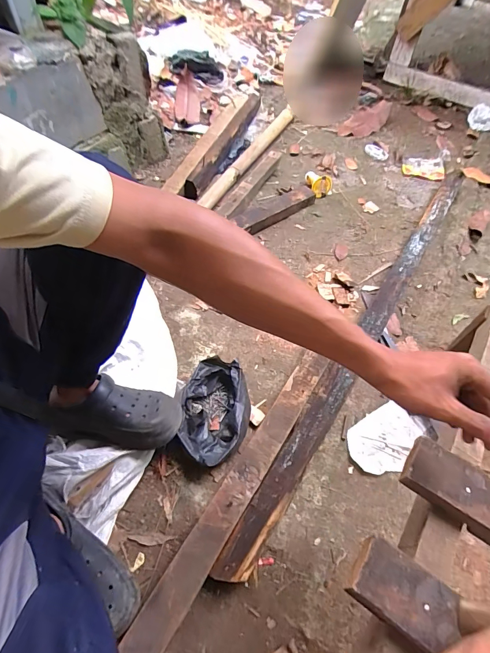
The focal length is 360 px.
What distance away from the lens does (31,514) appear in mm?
398

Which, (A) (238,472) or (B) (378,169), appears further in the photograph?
(B) (378,169)

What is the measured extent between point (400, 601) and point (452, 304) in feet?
2.80

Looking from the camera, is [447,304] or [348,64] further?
[348,64]

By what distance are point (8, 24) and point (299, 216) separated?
909 millimetres

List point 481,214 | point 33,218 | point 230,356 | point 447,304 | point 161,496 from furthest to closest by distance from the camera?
1. point 481,214
2. point 447,304
3. point 230,356
4. point 161,496
5. point 33,218

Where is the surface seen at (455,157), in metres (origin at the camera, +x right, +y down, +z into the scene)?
(0.868, -0.698, 1.468)

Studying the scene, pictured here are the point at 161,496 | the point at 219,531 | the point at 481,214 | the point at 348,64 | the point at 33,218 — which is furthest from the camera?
the point at 348,64

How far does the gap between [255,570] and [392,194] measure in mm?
1276

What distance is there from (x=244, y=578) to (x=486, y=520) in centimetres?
37.7

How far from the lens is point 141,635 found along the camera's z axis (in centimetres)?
52.2

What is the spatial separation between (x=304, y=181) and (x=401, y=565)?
1184 mm

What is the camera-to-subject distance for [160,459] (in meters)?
0.70

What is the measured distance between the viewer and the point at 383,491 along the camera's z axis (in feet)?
2.29

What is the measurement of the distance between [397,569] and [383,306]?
67.0 centimetres

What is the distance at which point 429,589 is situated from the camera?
35.2cm

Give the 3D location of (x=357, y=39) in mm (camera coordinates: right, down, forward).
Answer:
(716, -1832, 2265)

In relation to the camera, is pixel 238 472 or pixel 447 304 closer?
pixel 238 472

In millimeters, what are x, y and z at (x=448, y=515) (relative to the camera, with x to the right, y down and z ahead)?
(235, 218, 411)

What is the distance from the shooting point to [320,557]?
0.62 m

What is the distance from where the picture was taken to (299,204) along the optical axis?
1194 mm

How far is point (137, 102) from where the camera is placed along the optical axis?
3.639 ft

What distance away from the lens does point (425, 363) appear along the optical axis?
348mm
